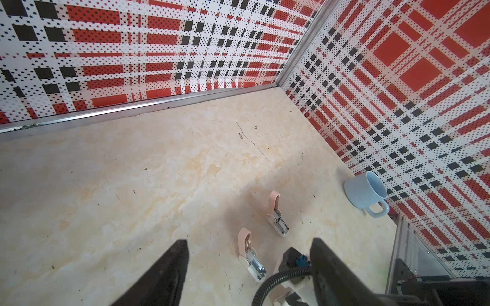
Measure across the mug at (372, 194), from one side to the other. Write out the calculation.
Actual span ≈ 11.4 cm
Edges: (353, 204), (385, 188)
Span in pixels = sqrt((385 - 353)^2 + (204 - 188)^2) = 36 px
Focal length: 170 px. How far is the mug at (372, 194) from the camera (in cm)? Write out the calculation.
Distance = focal length * actual span / span in pixels = 170 * 11.4 / 36 = 53.8 cm
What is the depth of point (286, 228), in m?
0.413
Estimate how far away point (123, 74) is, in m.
0.390
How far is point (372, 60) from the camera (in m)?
0.604
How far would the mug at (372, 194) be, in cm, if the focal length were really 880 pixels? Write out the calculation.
Distance = focal length * actual span / span in pixels = 880 * 11.4 / 36 = 278.7 cm
